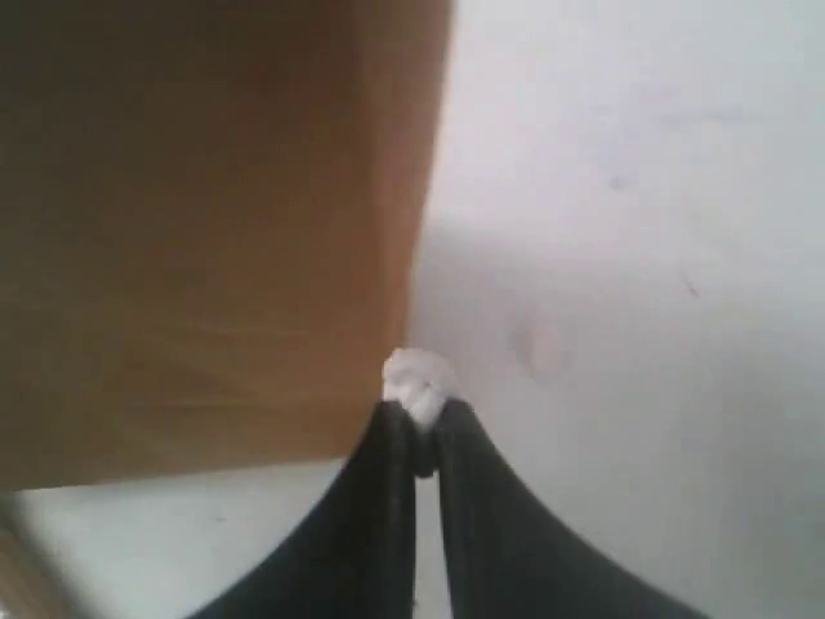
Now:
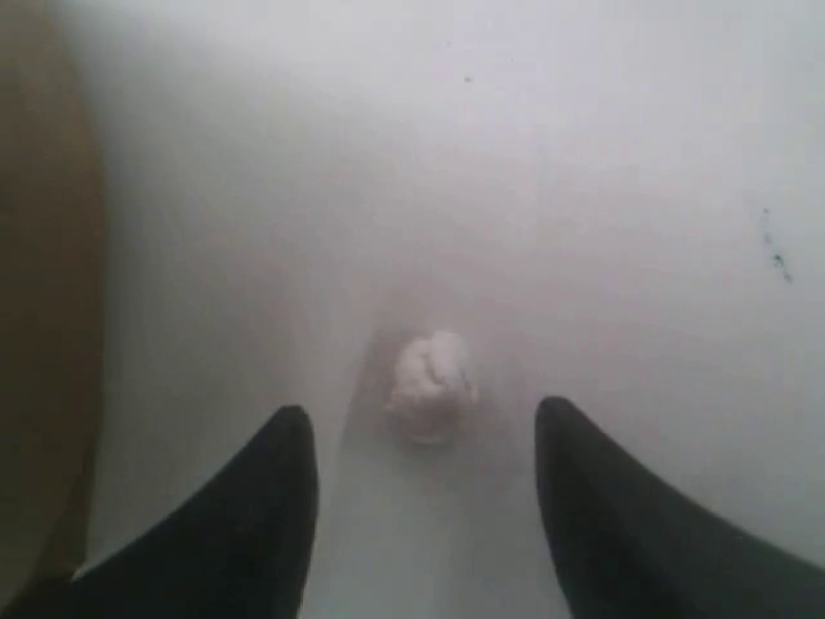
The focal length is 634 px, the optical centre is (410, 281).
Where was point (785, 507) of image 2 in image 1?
[712, 407]
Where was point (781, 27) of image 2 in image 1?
[682, 218]
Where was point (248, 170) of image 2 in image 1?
[455, 280]
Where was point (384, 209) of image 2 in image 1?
[517, 293]
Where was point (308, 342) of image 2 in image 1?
[488, 347]
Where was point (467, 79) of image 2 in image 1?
[548, 241]
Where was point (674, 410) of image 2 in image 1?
[656, 369]
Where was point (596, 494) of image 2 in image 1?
on the gripper
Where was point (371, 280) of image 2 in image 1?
[514, 321]
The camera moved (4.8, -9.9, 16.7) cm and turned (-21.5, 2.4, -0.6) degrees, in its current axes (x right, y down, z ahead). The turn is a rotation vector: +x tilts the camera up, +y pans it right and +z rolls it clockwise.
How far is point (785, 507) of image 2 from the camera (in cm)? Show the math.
Match in image 1: (712, 407)
Lens distortion: small
Without the rotation = (712, 407) rotated by (21.5, -2.4, 0.6) degrees = (679, 169)
Disparity in y = 169 - 507 = -338 px
Pixels from centre = 169 - 281 = -112 px
Depth = (focal length * move down - pixels from centre * move ahead) / disparity = (634 * (-9.9) - (-112) * 16.7) / (-338) = (-6276.6 - (-1870.4)) / (-338) = -4406.2 / (-338) = 13.0 cm
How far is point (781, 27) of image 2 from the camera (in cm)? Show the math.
Match in image 1: (682, 218)
Lens distortion: small
Without the rotation = (682, 218) rotated by (21.5, -2.4, 0.6) degrees = (682, -38)
Disparity in x = 682 - 781 = -99 px
Pixels from centre = 682 - 410 = 272 px
Depth = (focal length * move right - pixels from centre * move ahead) / disparity = (634 * 4.8 - 272 * 16.7) / (-99) = (3043.2 - 4542.4) / (-99) = -1499.2 / (-99) = 15.1 cm
